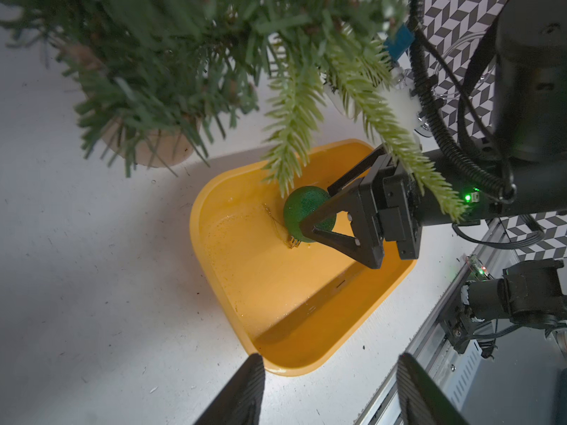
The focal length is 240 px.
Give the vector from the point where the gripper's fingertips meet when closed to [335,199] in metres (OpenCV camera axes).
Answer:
(0.028, -0.063, 0.087)

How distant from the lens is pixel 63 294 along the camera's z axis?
0.190 metres

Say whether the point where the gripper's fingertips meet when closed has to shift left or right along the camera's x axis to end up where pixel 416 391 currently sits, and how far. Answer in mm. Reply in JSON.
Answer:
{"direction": "right", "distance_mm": 25}

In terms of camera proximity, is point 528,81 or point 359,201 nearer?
point 528,81

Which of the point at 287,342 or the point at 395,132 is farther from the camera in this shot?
the point at 287,342

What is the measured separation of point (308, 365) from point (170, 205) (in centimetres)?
18.1

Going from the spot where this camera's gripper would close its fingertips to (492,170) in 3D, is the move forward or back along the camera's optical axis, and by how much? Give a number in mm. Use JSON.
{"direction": "forward", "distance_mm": 45}

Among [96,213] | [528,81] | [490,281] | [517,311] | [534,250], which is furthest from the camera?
[534,250]

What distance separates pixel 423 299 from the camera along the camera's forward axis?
1.173 ft

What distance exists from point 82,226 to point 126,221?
27 mm

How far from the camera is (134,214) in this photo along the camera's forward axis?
0.735 feet

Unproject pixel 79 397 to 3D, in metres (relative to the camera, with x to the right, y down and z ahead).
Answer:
(-0.138, 0.118, 0.177)

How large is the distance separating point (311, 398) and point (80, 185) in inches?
10.98

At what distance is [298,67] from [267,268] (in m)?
0.211

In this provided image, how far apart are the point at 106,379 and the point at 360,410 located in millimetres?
249

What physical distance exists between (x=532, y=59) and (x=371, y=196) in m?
0.096

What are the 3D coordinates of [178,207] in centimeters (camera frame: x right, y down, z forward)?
(-9.7, -0.4, 24.1)

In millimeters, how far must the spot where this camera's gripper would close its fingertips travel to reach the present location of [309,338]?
153

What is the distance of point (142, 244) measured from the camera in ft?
0.720

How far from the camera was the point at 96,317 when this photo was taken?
0.193 meters

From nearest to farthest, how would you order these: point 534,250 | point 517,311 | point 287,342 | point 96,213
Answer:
point 96,213
point 287,342
point 517,311
point 534,250

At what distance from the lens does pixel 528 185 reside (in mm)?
130

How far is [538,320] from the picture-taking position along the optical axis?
271 millimetres

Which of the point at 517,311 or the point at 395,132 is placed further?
the point at 517,311

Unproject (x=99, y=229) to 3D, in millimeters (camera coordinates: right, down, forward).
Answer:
(-145, 14, 211)

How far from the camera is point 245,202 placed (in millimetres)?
271

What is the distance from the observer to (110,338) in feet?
0.632
